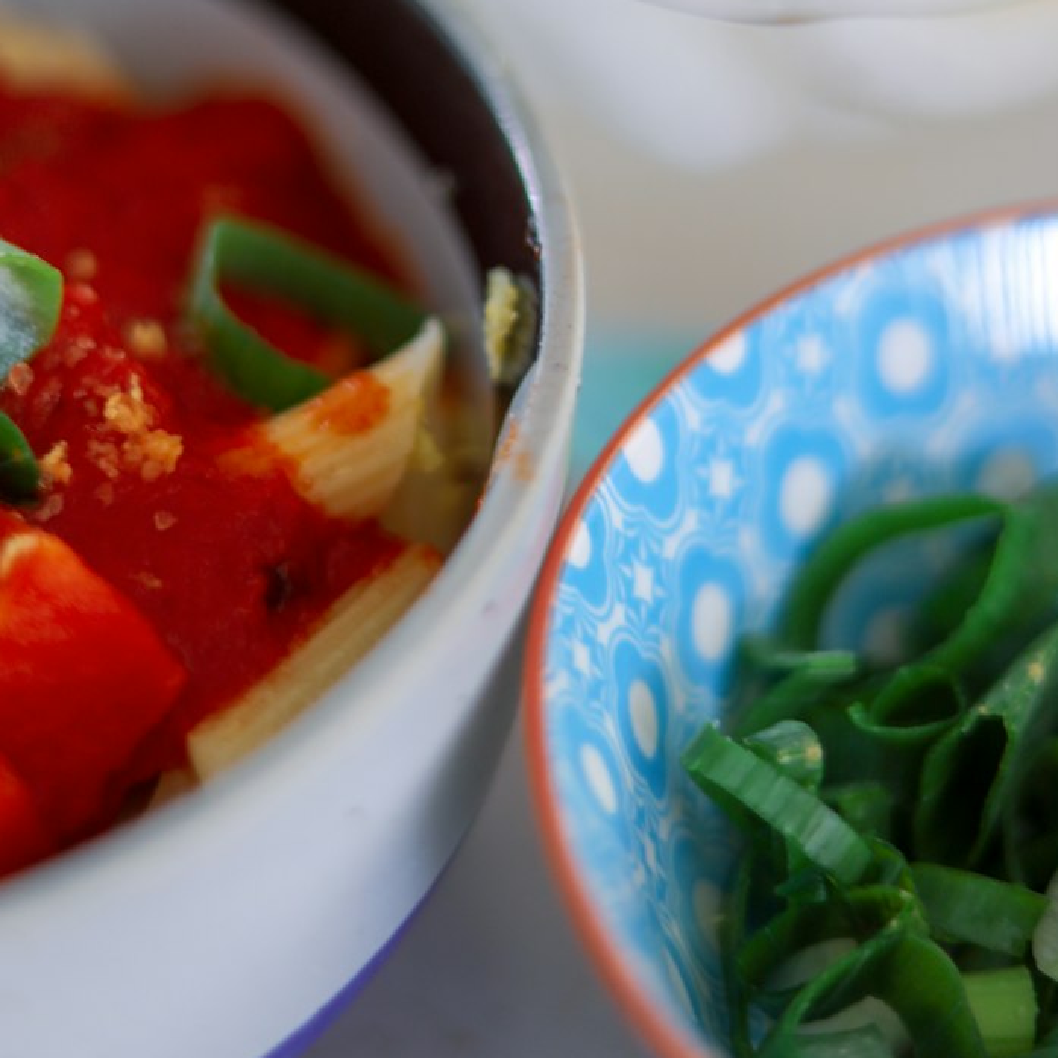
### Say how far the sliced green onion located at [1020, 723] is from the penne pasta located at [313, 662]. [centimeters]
It comes to 6.0 cm.

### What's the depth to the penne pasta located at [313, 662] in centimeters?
About 28.5 cm from the camera.

